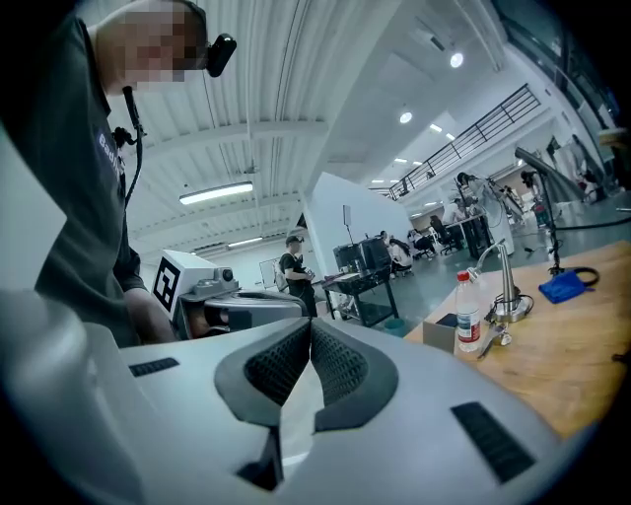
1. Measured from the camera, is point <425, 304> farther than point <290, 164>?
no
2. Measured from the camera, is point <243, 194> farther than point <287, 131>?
yes
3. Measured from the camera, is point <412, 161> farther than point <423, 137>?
yes
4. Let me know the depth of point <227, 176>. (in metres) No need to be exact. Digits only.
2.2
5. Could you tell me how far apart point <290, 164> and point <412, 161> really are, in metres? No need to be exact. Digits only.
4.4
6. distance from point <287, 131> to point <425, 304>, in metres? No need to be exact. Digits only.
2.9
